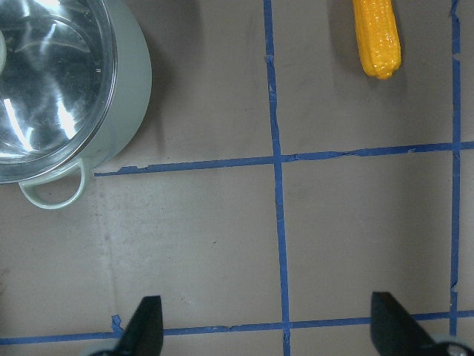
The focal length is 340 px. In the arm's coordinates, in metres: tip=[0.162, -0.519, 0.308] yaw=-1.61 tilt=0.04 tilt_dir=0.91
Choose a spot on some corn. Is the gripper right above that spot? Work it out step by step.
Corn: pixel (375, 37)
Spot straight below the gripper: (255, 205)
Error right in the image ~ 0.142 m
Error up in the image ~ 0.203 m
Image right, in the arm's axes = (cos(yaw), sin(yaw)) = (cos(-1.61), sin(-1.61)) = (-0.039, -0.999)
Image up, in the arm's axes = (-sin(yaw), cos(yaw)) = (0.999, -0.039)
Move = error right * image right + error up * image up = 0.142 * (-0.039, -0.999) + 0.203 * (0.999, -0.039) = (0.197, -0.150) m
Target = tip + move = (0.162, -0.519) + (0.197, -0.150) = (0.359, -0.669) m
Length of the move = sqrt(0.197**2 + (-0.150)**2) = 0.248 m
Lined up (within 0.02 m)? 0.248 >= 0.02, so no
